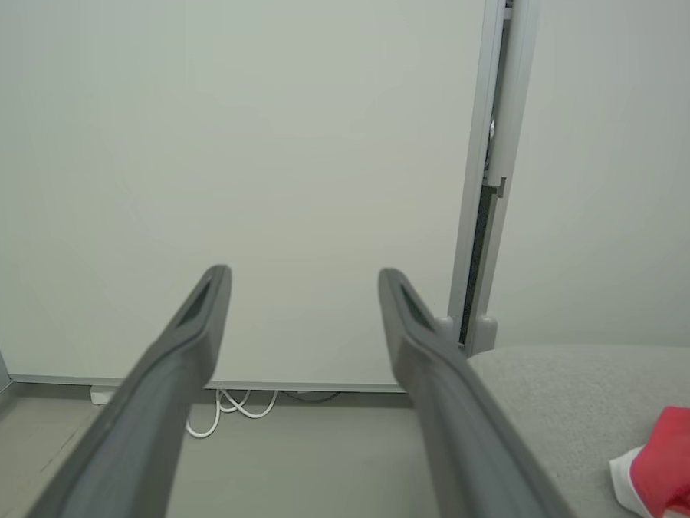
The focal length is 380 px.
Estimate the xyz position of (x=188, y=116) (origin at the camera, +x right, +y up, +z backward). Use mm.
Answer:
(-255, 233, -587)

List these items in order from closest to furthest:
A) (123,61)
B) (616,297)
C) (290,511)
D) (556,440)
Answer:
(556,440) < (123,61) < (290,511) < (616,297)

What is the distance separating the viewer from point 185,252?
2.198 feet

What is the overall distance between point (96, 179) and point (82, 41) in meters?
0.218

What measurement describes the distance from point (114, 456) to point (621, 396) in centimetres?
43.6

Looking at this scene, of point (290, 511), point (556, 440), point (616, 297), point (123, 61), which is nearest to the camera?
point (556, 440)

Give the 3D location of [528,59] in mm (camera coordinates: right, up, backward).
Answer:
(274, 300, -581)

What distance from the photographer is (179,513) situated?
1.913ft

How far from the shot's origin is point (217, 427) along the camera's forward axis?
764mm

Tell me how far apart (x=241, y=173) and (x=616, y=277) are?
2.287ft

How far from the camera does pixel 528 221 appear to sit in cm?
67.5

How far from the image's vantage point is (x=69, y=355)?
2.439 ft

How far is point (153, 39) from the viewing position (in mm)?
544

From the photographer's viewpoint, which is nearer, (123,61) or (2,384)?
(123,61)

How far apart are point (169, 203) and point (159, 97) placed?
0.175 metres

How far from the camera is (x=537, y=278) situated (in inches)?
28.19

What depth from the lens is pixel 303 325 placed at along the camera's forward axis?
28.95 inches

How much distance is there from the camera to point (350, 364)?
77.3 centimetres

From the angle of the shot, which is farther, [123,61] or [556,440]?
[123,61]

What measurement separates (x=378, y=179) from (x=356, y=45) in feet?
0.672

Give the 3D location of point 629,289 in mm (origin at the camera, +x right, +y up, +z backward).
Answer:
(521, -56, -726)

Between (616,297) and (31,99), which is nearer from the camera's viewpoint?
(31,99)

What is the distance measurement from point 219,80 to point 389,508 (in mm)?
749
